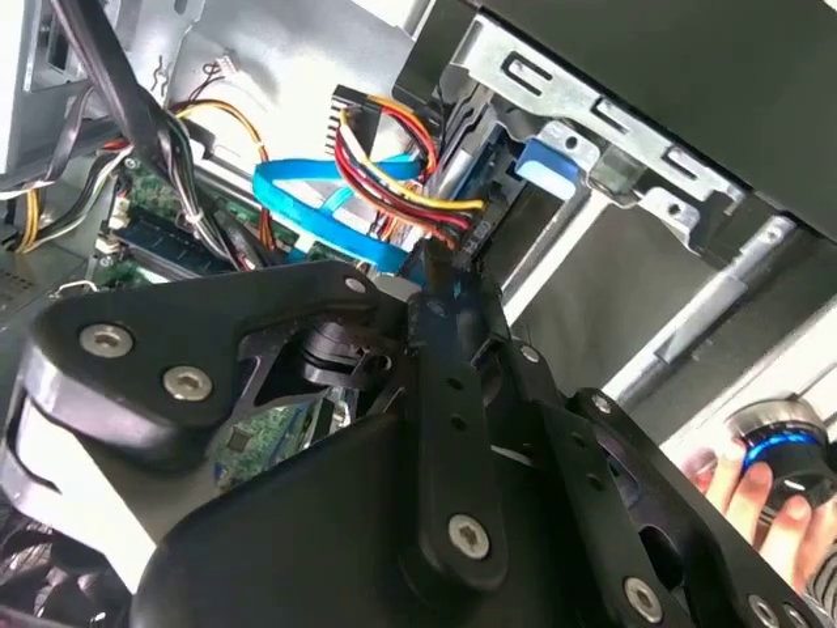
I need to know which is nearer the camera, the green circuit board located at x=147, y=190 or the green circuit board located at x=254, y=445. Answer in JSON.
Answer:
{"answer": "green circuit board located at x=147, y=190"}
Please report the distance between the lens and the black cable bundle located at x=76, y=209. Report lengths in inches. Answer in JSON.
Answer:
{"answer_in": 12.1}
